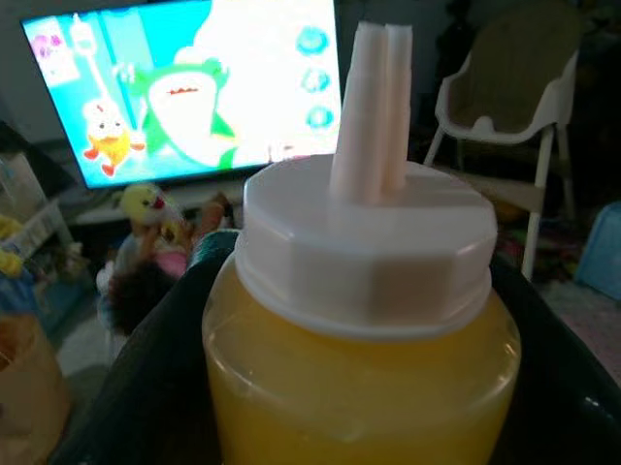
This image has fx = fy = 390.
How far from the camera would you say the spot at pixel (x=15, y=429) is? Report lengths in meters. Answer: 0.854 metres.
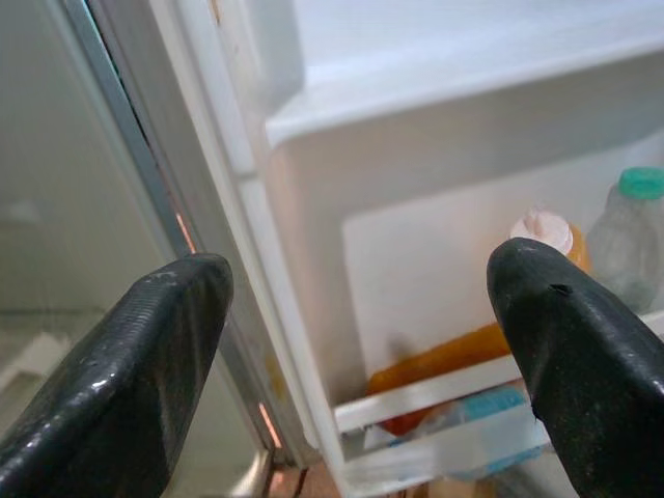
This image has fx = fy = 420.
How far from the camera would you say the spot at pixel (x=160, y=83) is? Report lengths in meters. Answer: 0.254 metres.
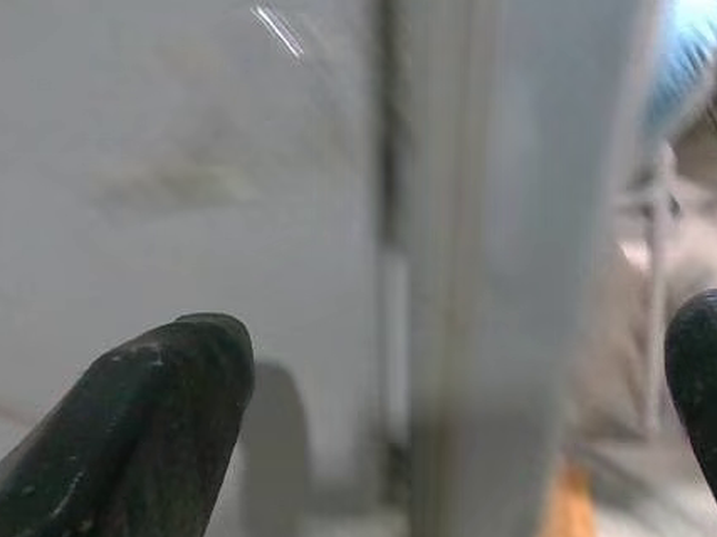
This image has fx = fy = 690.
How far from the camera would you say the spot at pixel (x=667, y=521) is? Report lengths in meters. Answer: 0.928 metres.
